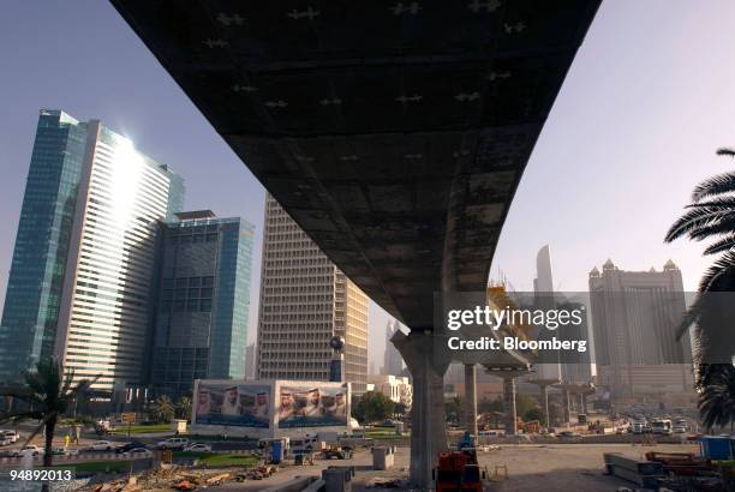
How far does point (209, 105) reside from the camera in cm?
959

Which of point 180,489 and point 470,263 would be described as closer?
point 470,263

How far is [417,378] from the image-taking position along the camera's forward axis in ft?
129

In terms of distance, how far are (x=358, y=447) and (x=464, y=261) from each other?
169 feet

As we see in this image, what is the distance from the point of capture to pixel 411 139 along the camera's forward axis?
10867 millimetres

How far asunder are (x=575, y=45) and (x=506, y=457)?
57892 millimetres

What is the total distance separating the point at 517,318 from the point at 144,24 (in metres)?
59.0

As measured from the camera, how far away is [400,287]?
93.0 feet

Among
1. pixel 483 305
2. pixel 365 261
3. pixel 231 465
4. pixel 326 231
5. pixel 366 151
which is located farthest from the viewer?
pixel 231 465

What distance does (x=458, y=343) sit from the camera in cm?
4556

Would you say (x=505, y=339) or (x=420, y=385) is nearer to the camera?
(x=420, y=385)

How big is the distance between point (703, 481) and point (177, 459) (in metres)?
49.4

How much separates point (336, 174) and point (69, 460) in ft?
183

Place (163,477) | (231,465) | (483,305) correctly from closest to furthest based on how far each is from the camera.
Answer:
(483,305), (163,477), (231,465)

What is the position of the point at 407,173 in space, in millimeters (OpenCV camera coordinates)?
(1021, -1843, 12898)

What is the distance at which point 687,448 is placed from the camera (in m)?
66.2

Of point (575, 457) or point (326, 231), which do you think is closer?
point (326, 231)

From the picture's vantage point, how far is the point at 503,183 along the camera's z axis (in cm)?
1422

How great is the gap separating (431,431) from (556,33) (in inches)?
1380

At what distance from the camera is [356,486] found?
125ft

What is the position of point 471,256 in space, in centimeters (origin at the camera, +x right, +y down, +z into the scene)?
(473, 46, 2314)

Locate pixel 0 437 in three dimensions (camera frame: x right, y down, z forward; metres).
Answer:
(-50.65, 26.44, 70.19)

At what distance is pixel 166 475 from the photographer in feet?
138
